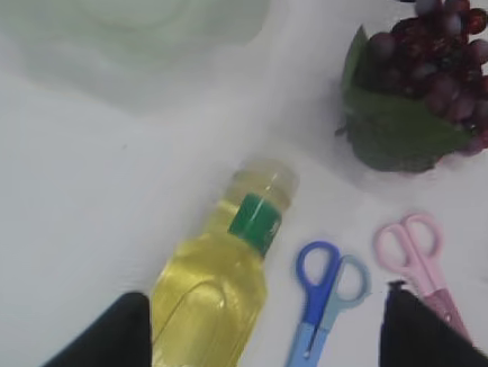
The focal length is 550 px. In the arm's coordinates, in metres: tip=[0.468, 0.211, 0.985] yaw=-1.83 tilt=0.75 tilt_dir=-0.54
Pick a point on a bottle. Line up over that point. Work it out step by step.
Bottle: at (206, 327)
Where the gripper would land: (176, 361)
Gap right in the picture ≈ 0.014 m
Gap up in the picture ≈ 0.016 m
Picture right, in the arm's axes = (cos(yaw), sin(yaw)) = (cos(-1.83), sin(-1.83)) = (-0.256, -0.967)
Picture up, in the arm's axes = (-sin(yaw), cos(yaw)) = (0.967, -0.256)
Move = gap right × picture right + gap up × picture up = 0.014 × (-0.256, -0.967) + 0.016 × (0.967, -0.256) = (0.012, -0.018) m
Goal = tip + move = (0.468, 0.211) + (0.012, -0.018) = (0.480, 0.193) m
Distance to move = √(0.012² + (-0.018)²) = 0.022 m
Lined up to begin with (within 0.02 m)? 0.022 ≥ 0.02, so no
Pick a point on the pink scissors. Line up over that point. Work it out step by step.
Pink scissors: at (419, 263)
Where the gripper would land: (176, 361)
Gap right in the picture ≈ 0.168 m
Gap up in the picture ≈ 0.068 m
Picture right, in the arm's axes = (cos(yaw), sin(yaw)) = (cos(-1.83), sin(-1.83)) = (-0.256, -0.967)
Picture up, in the arm's axes = (-sin(yaw), cos(yaw)) = (0.967, -0.256)
Move = gap right × picture right + gap up × picture up = 0.168 × (-0.256, -0.967) + 0.068 × (0.967, -0.256) = (0.023, -0.180) m
Goal = tip + move = (0.468, 0.211) + (0.023, -0.180) = (0.491, 0.031) m
Distance to move = √(0.023² + (-0.180)²) = 0.181 m
Lined up to begin with (within 0.02 m)? 0.181 ≥ 0.02, so no
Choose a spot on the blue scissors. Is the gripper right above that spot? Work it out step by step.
Blue scissors: at (313, 327)
Where the gripper would land: (176, 361)
Gap right in the picture ≈ 0.090 m
Gap up in the picture ≈ 0.024 m
Picture right, in the arm's axes = (cos(yaw), sin(yaw)) = (cos(-1.83), sin(-1.83)) = (-0.256, -0.967)
Picture up, in the arm's axes = (-sin(yaw), cos(yaw)) = (0.967, -0.256)
Move = gap right × picture right + gap up × picture up = 0.090 × (-0.256, -0.967) + 0.024 × (0.967, -0.256) = (0.000, -0.093) m
Goal = tip + move = (0.468, 0.211) + (0.000, -0.093) = (0.468, 0.118) m
Distance to move = √(0.000² + (-0.093)²) = 0.093 m
Lined up (within 0.02 m)? 0.093 ≥ 0.02, so no
